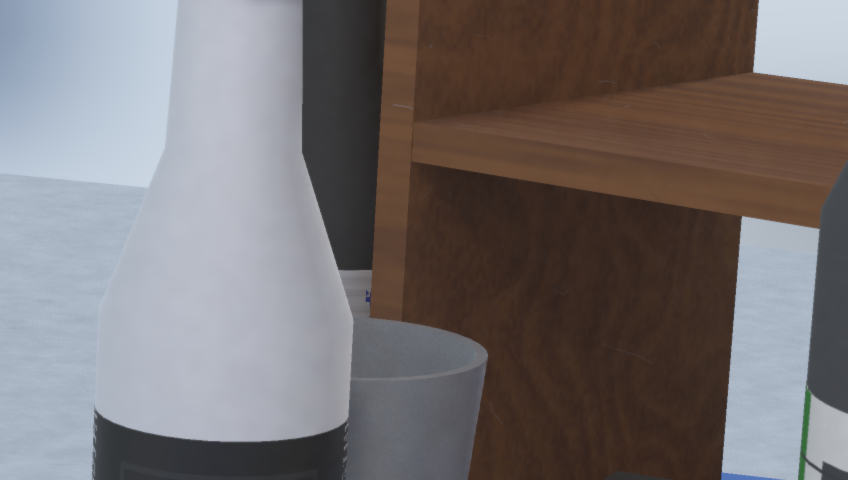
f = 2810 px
I want the one farther from the camera, the point at <731, 450> or the point at <390, 74>. Tell me briefly. -> The point at <731, 450>.
How far is the point at <635, 10> away from the point at <589, 231> in cm? Round it. Answer in a sentence. -> It comes to 7 cm.
Is the point at <716, 467> in front of the point at <227, 349>, as seen from the camera? Yes or no? -> No
